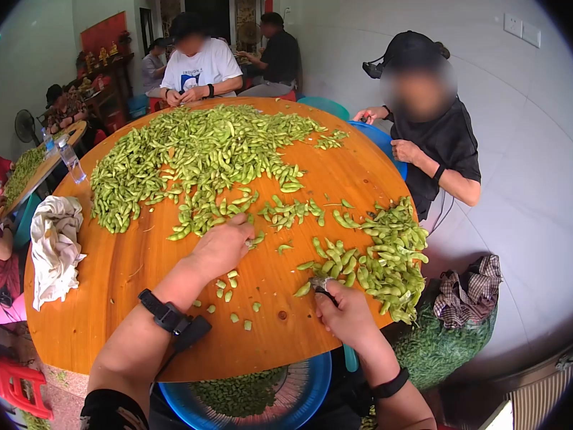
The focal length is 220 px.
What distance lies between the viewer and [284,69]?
1.758m

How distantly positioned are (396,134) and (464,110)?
0.336m

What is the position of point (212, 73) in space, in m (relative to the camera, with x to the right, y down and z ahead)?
(-0.386, -0.757, 0.952)

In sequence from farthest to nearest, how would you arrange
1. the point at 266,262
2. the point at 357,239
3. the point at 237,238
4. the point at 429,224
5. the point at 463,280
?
the point at 429,224, the point at 463,280, the point at 357,239, the point at 266,262, the point at 237,238

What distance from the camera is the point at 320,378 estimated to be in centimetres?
40.1

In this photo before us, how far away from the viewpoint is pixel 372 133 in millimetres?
834

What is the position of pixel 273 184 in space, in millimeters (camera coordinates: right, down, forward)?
(-31, -75, 530)

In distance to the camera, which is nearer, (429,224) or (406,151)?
(406,151)

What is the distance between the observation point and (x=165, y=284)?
258mm

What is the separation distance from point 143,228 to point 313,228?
383mm

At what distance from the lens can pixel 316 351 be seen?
29.6cm

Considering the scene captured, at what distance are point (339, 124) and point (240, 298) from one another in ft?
2.408

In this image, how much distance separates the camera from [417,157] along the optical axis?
2.081 feet

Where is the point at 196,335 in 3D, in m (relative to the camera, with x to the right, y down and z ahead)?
(-0.137, 0.187, 0.283)

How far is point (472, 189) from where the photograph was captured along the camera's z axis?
1.726ft

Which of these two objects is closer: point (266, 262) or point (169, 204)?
point (266, 262)

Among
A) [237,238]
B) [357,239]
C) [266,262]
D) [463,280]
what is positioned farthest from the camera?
[463,280]

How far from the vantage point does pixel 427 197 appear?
2.587 feet

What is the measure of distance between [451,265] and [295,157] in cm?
94.4

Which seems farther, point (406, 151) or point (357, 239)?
point (406, 151)

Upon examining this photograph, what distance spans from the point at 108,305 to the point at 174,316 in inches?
8.01

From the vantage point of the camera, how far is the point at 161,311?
23.4 centimetres

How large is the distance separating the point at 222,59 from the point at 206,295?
112.0 cm
